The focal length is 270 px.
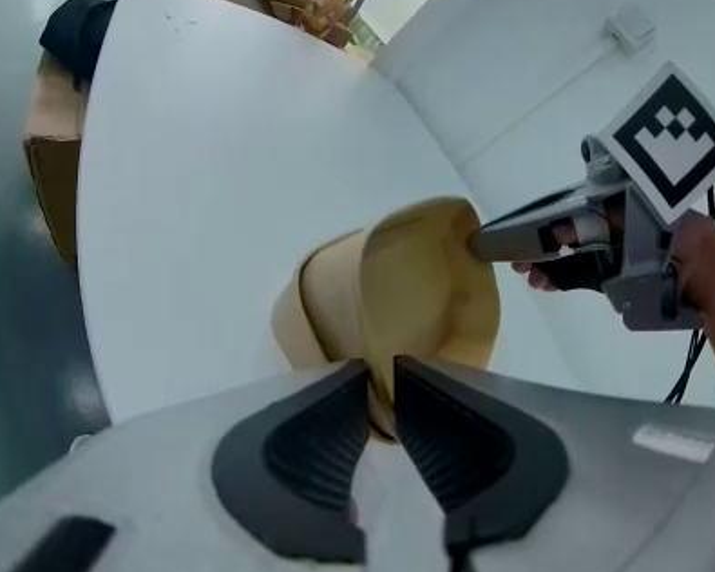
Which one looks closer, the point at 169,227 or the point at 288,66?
the point at 169,227

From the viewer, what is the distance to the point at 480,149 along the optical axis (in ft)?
1.69

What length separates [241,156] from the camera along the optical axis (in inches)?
7.64

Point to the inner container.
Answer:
[435,285]

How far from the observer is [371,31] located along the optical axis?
2.686 ft

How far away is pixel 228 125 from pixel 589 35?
666 millimetres

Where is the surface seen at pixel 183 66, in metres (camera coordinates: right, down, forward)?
(-0.172, -0.198, 0.181)

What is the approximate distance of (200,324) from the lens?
13.9 centimetres

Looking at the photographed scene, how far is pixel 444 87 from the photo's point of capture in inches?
19.70

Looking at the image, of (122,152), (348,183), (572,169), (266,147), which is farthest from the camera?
(572,169)

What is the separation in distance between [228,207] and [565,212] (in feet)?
0.74

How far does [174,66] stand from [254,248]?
20.0 centimetres

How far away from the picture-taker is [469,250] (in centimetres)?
20.8

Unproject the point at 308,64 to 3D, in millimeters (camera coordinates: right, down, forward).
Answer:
(-81, -333, 326)

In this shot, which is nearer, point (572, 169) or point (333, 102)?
point (333, 102)

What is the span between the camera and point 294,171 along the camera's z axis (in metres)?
0.23

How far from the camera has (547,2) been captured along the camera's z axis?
287 millimetres

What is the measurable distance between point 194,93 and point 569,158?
0.63 m
